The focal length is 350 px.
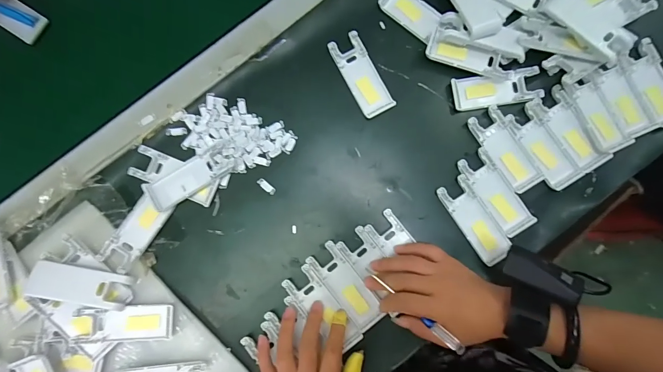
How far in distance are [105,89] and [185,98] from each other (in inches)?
30.01

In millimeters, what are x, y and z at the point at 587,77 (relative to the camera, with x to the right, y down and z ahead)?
(310, -132, 421)

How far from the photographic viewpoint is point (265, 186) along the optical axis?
42.7 centimetres

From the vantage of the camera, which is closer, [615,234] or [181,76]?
[181,76]

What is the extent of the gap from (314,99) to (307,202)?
0.426 feet

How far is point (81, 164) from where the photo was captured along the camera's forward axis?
0.44 m

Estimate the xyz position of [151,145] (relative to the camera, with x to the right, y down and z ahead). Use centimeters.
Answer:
(-22.1, -4.9, 42.5)

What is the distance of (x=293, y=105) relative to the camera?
435mm

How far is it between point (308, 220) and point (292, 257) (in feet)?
0.16

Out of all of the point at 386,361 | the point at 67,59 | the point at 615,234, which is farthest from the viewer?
the point at 615,234

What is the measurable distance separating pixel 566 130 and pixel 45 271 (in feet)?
2.04

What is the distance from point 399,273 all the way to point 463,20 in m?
0.30

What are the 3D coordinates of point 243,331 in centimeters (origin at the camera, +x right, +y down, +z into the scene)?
(-10.5, 17.4, 41.4)

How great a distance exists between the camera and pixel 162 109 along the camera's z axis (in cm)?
43.0

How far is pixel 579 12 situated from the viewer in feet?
1.33

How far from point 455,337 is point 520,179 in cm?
20.0

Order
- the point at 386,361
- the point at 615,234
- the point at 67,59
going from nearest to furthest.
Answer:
1. the point at 386,361
2. the point at 67,59
3. the point at 615,234

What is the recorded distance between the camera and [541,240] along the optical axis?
40.8cm

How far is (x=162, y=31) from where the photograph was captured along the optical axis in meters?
1.05

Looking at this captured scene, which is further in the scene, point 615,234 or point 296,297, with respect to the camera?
point 615,234

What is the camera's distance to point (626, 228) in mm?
1029

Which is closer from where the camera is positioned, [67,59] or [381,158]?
[381,158]

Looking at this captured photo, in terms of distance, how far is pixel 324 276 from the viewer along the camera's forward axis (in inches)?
16.34
